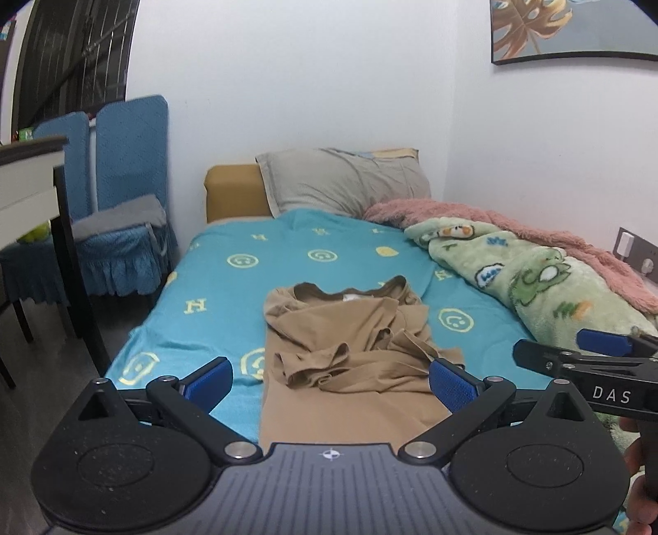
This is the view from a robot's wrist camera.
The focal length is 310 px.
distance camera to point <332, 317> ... 44.6 cm
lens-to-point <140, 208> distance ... 98.4 cm
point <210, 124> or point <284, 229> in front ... point <284, 229>
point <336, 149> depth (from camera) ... 112.3 cm
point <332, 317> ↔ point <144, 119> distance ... 119.4 cm
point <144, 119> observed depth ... 95.8 cm
